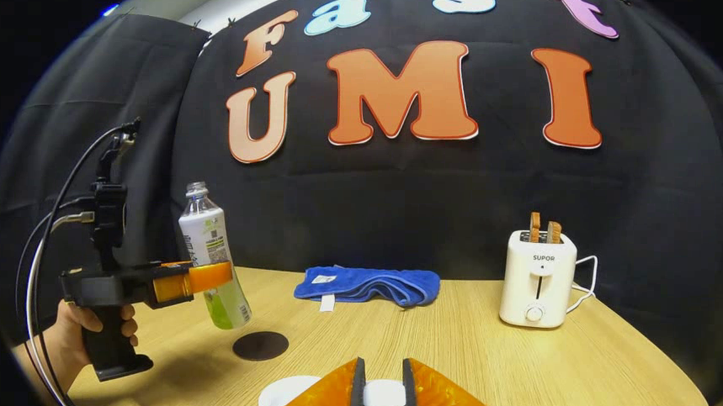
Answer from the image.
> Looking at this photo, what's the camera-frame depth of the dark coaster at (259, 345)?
~0.374 meters.
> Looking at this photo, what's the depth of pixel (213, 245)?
~0.276 meters.
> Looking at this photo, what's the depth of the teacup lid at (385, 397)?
~0.093 meters.
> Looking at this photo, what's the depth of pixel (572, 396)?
~0.152 meters.
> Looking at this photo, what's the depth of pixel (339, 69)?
~0.696 meters.
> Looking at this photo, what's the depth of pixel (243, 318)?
~0.301 meters.
